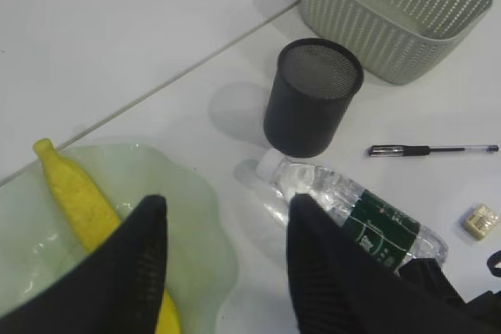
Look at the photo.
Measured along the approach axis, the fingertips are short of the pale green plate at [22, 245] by 8 in.
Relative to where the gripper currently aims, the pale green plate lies 7 in left and 7 in down.
